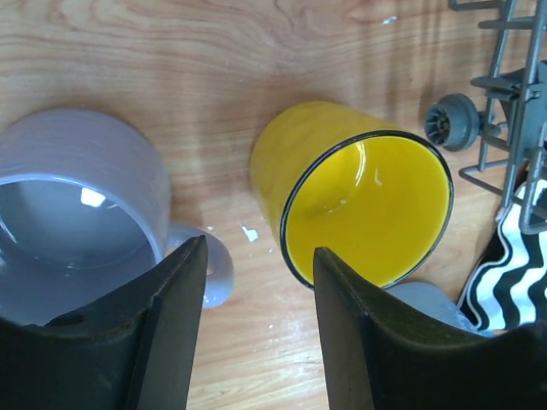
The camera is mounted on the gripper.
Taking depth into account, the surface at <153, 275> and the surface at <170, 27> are 15.5 centimeters apart.
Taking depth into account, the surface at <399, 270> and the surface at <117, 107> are 17.6 centimeters apart.
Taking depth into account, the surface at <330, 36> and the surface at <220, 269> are 14.8 centimeters apart.
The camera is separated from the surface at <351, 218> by 25.5 centimeters.
